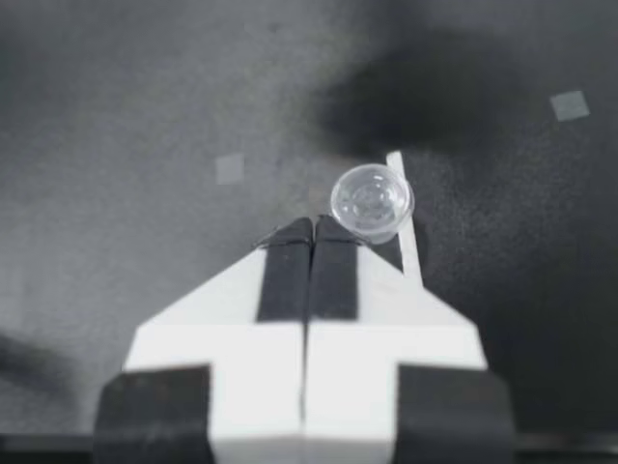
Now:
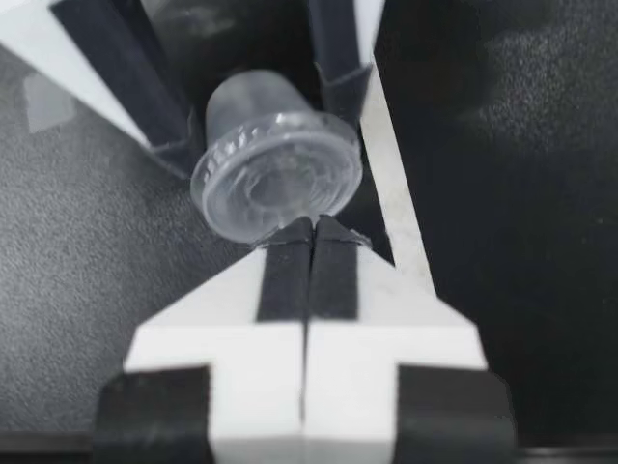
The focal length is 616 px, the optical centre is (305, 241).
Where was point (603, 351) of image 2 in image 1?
[499, 312]
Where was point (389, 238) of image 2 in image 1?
[400, 251]
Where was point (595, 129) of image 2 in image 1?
[504, 211]
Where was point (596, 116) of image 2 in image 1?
[505, 205]
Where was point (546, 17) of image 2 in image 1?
[486, 159]
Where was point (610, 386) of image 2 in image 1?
[501, 328]
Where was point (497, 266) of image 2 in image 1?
[452, 269]
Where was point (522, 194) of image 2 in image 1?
[467, 237]
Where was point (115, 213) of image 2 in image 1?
[258, 227]
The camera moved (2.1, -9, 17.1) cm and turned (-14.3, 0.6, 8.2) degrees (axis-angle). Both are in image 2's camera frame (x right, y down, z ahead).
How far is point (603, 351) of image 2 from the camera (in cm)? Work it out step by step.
Match in image 1: (499, 312)
Lens distortion: small
Corrected for the turn = (499, 312) rotated by (14.3, -0.6, -8.2) degrees = (491, 130)
Disparity in y = 130 - 351 = -221 px
Pixels from centre = 130 - 241 = -111 px
Depth = (focal length * move down - pixels from centre * move ahead) / disparity = (616 * (-9) - (-111) * 17.1) / (-221) = (-5544 - (-1898.1)) / (-221) = -3645.9 / (-221) = 16.5 cm
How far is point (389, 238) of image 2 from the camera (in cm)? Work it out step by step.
Match in image 1: (400, 251)
Lens distortion: small
Corrected for the turn = (400, 251) rotated by (14.3, -0.6, -8.2) degrees = (385, 81)
Disparity in y = 81 - 238 = -157 px
Pixels from centre = 81 - 241 = -160 px
Depth = (focal length * move down - pixels from centre * move ahead) / disparity = (616 * (-9) - (-160) * 17.1) / (-157) = (-5544 - (-2736)) / (-157) = -2808 / (-157) = 17.9 cm
